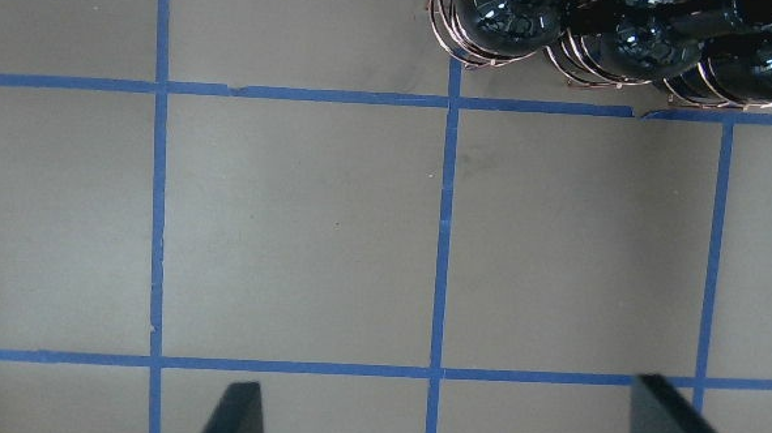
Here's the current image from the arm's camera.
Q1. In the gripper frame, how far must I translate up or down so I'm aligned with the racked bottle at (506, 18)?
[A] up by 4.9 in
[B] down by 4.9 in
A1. [A] up by 4.9 in

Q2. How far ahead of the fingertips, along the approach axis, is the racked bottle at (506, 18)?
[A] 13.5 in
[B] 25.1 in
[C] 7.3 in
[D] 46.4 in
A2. [C] 7.3 in

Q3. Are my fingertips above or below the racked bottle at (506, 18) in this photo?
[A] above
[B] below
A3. [B] below

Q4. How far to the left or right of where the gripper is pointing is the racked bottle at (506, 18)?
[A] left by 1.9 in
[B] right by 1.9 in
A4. [B] right by 1.9 in

